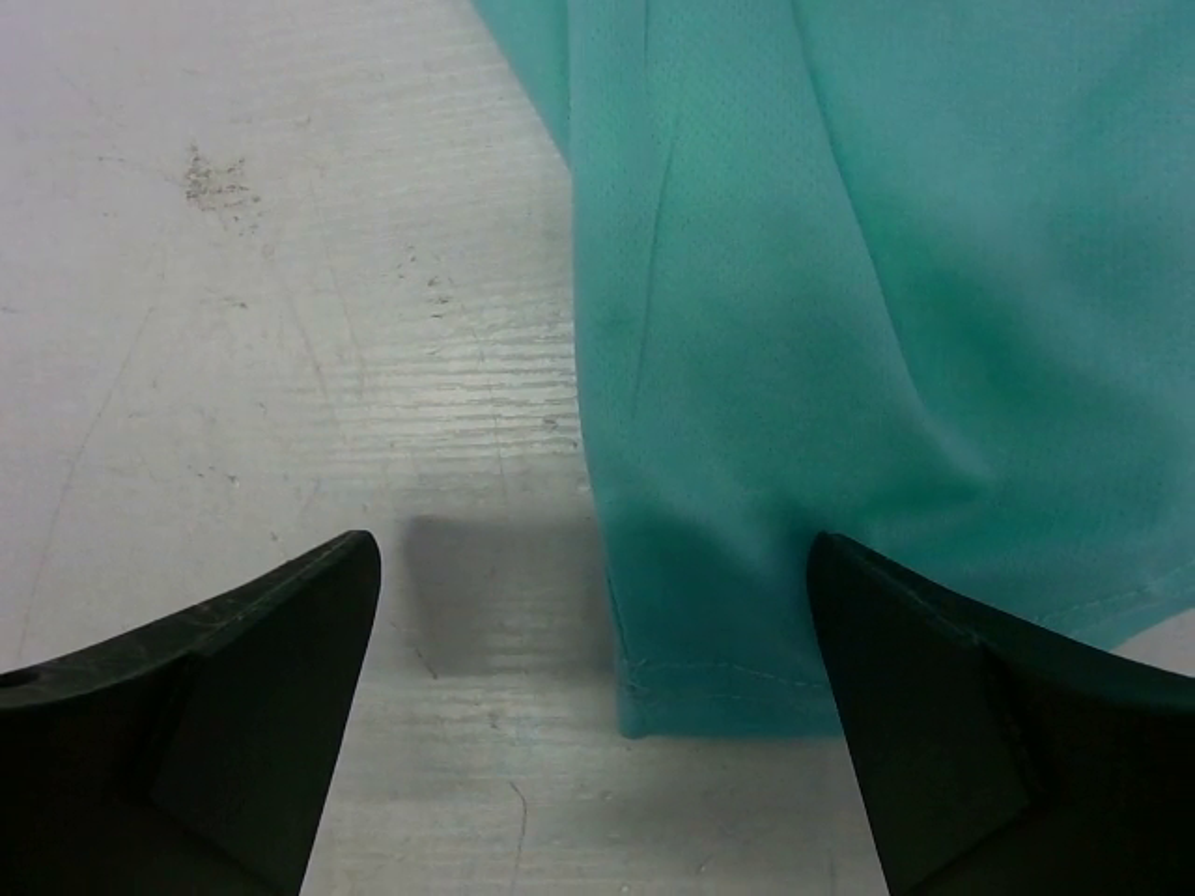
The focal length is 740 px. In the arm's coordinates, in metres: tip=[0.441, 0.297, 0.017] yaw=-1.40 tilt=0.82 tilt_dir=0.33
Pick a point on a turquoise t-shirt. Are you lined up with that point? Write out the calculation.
Turquoise t-shirt: at (885, 234)
Going straight down, the gripper lands at: (584, 532)
Offset right in the image ≈ 0.059 m
Offset up in the image ≈ 0.060 m
Image right, in the arm's axes = (cos(yaw), sin(yaw)) = (cos(-1.40), sin(-1.40)) = (0.170, -0.985)
Image up, in the arm's axes = (-sin(yaw), cos(yaw)) = (0.985, 0.170)
Move = offset right × image right + offset up × image up = 0.059 × (0.170, -0.985) + 0.060 × (0.985, 0.170) = (0.069, -0.048) m
Target = tip + move = (0.441, 0.297) + (0.069, -0.048) = (0.510, 0.249) m
Distance to move = √(0.069² + (-0.048)²) = 0.084 m
Lined up (within 0.02 m)? 0.084 ≥ 0.02, so no
